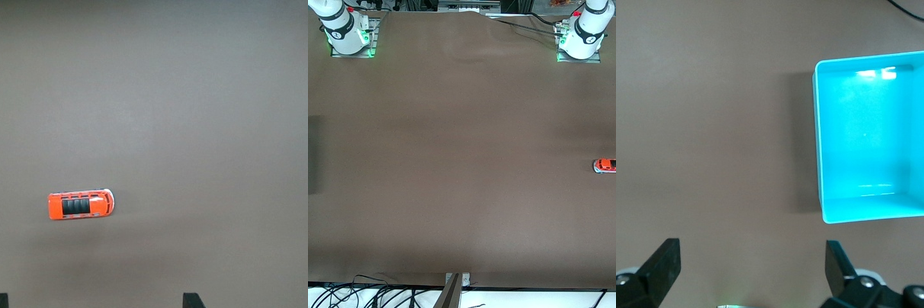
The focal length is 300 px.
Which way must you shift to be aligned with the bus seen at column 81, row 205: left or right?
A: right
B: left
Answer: B
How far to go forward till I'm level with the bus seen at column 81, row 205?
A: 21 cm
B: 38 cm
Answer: B
